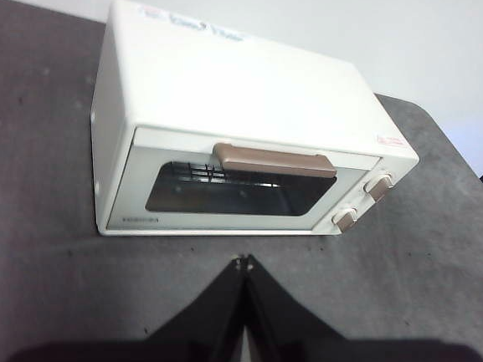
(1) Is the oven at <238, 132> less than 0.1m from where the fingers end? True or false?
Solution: false
